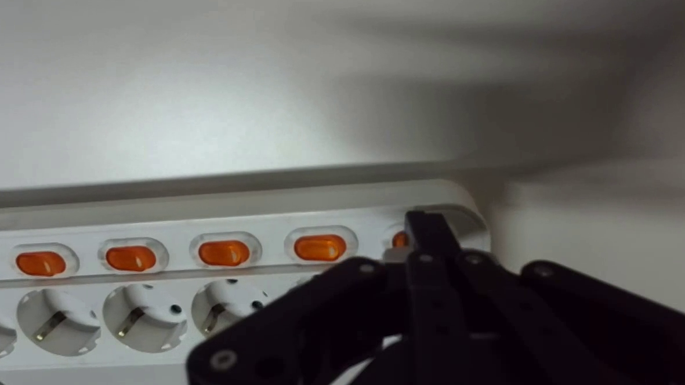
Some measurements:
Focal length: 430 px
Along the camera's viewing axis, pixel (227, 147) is 19.9 cm out.
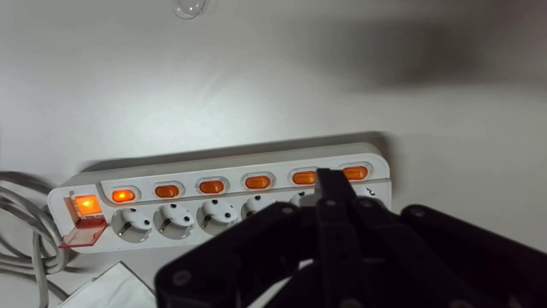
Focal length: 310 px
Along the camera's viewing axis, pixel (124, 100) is 28.7 cm out.
